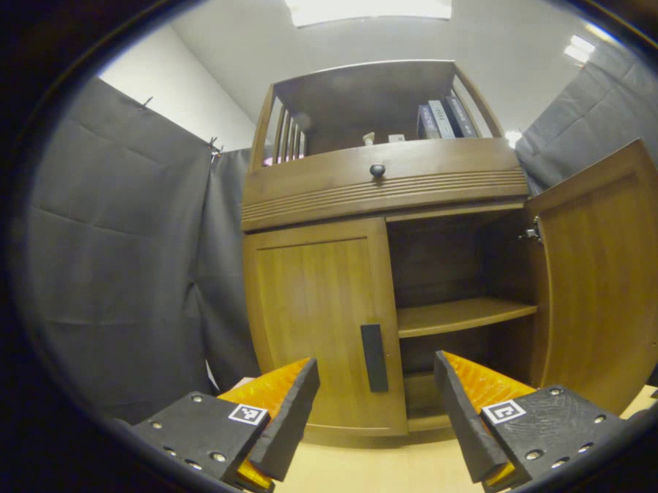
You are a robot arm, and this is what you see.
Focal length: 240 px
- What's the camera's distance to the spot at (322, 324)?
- 41.3 centimetres
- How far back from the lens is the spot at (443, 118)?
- 54.1 centimetres
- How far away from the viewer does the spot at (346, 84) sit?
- 66.4 centimetres
